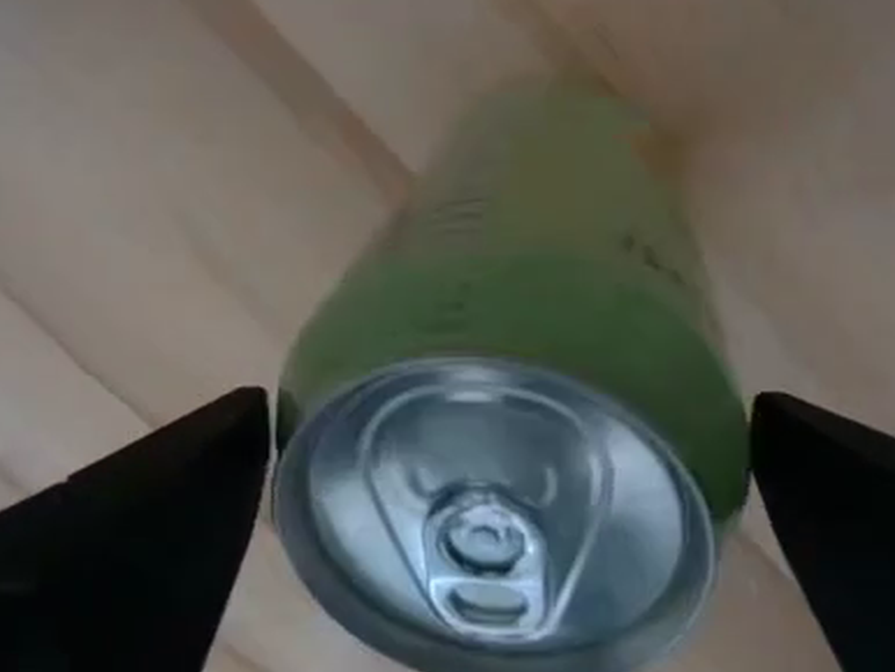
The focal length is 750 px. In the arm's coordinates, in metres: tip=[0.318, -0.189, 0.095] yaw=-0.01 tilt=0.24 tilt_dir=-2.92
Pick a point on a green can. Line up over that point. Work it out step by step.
Green can: pixel (504, 466)
Spot straight below the gripper: (519, 429)
Offset right in the picture ≈ 0.000 m
Offset up in the picture ≈ 0.006 m (as if seen from straight overhead; perspective puts the point's pixel below the landing spot)
Picture right, in the arm's axes = (cos(yaw), sin(yaw)) = (cos(-0.01), sin(-0.01)) = (1.000, -0.010)
Picture up, in the arm's axes = (-sin(yaw), cos(yaw)) = (0.010, 1.000)
Move = offset right × picture right + offset up × picture up = 0.000 × (1.000, -0.010) + 0.006 × (0.010, 1.000) = (0.000, 0.006) m
Target = tip + move = (0.318, -0.189) + (0.000, 0.006) = (0.318, -0.183) m
Length of the move = √(0.000² + 0.006²) = 0.006 m
Lined up already (within 0.02 m)? 0.006 < 0.02, so yes
